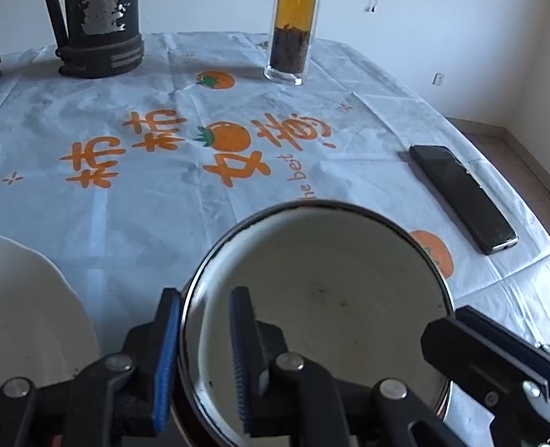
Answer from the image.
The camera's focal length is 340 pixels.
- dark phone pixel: column 462, row 197
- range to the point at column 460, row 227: 30cm
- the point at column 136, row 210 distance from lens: 23cm
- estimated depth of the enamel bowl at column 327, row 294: 16cm
